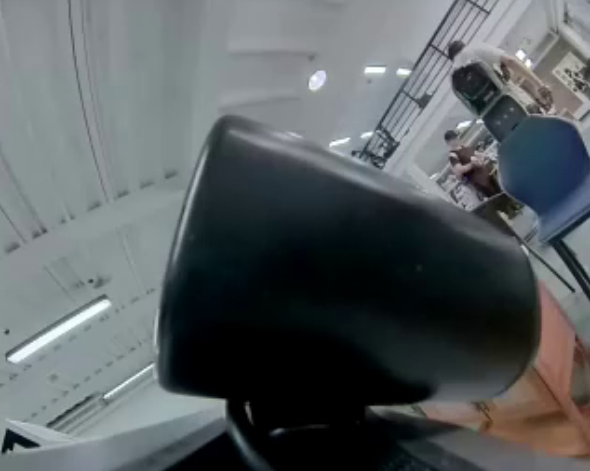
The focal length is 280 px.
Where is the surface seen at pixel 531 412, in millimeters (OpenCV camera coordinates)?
(745, 536, 605)

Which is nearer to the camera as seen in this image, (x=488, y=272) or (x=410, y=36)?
(x=488, y=272)

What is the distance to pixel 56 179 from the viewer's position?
1.631m

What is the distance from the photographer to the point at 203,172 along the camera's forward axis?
0.246 ft

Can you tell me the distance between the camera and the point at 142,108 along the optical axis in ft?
5.824

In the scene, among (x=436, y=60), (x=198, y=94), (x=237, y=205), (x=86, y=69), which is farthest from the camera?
(x=436, y=60)

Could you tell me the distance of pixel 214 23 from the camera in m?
1.403

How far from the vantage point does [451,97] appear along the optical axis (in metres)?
5.450

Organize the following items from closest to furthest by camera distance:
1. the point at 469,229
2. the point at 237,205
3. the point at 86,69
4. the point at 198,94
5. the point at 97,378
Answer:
the point at 237,205, the point at 469,229, the point at 86,69, the point at 198,94, the point at 97,378

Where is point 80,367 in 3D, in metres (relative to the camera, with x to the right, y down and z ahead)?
(-3.368, 1.949, 3.481)

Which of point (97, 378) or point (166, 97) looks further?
point (97, 378)

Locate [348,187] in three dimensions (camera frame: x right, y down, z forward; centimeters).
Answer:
(1.6, -1.4, 8.1)

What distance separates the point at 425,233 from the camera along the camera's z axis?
0.084 metres

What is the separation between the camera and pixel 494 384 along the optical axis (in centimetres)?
8.9

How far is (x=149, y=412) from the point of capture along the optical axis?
4.496 m

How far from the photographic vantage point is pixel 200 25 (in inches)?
53.38

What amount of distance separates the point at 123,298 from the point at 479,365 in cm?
393.2

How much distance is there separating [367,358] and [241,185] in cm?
6.3

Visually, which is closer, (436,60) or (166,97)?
(166,97)

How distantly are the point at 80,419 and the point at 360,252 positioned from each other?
22.290ft

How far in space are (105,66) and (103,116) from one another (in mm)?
335

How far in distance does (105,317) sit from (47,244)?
5.910 ft

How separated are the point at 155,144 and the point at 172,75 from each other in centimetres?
56.6
